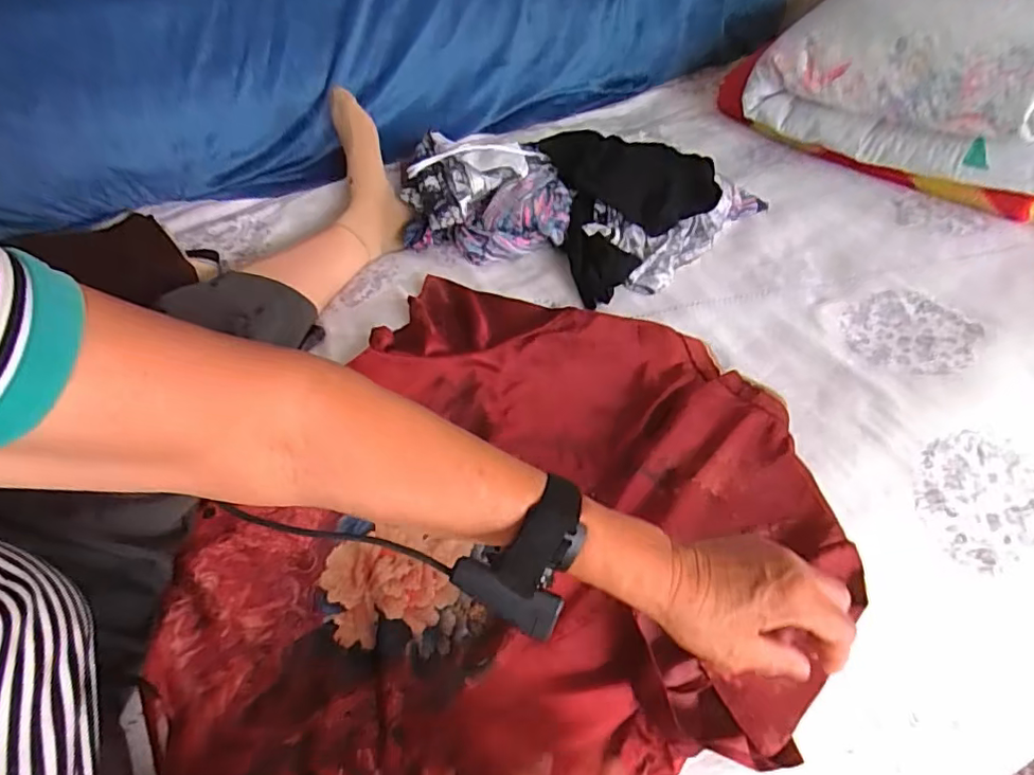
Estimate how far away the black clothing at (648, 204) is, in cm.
77.4
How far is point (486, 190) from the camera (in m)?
0.745
